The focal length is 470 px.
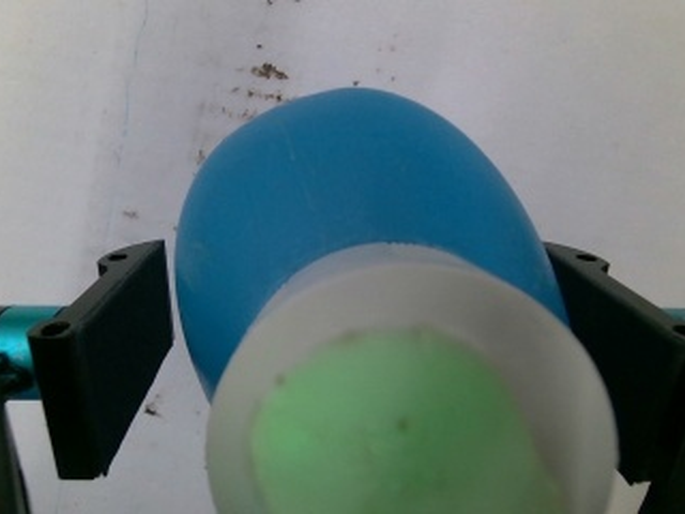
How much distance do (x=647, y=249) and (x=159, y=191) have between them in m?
0.23

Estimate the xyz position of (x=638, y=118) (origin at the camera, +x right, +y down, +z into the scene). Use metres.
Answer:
(0.132, -0.062, 0.218)

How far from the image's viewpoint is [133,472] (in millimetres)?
240

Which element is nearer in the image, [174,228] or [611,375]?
[611,375]

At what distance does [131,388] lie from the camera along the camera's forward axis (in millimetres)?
84

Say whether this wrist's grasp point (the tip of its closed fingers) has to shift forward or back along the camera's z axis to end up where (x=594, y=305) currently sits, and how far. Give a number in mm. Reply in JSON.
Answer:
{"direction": "back", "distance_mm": 28}

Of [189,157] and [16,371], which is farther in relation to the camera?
[189,157]

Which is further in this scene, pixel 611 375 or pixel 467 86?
pixel 467 86

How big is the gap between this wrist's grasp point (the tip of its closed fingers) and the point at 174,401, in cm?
16.3

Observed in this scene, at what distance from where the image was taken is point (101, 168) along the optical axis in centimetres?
21.4

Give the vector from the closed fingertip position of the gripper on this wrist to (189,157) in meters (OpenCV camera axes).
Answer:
(-0.072, -0.055, 0.100)

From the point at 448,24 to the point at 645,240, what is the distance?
135mm

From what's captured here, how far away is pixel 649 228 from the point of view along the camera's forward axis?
0.743 feet

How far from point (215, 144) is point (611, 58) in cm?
18.1

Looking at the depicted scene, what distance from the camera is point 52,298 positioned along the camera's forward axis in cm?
22.4

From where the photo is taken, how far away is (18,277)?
22.1cm

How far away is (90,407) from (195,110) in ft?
0.56

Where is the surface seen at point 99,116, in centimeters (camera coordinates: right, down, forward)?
(-11.5, -6.6, 21.0)

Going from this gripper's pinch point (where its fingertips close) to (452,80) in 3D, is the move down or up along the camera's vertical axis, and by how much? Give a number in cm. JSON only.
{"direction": "up", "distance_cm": 8.7}

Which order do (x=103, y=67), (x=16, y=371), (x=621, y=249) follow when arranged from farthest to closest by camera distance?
(x=621, y=249)
(x=103, y=67)
(x=16, y=371)

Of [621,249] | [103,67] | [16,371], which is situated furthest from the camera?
[621,249]

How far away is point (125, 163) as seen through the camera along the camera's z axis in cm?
21.4

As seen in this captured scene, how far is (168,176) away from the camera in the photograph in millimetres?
215

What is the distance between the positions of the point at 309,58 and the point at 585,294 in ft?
0.54

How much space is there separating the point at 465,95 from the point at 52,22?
192 millimetres

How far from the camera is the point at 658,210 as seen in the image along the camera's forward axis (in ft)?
0.74

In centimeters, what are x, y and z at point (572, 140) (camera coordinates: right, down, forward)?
(10.4, -5.3, 21.9)
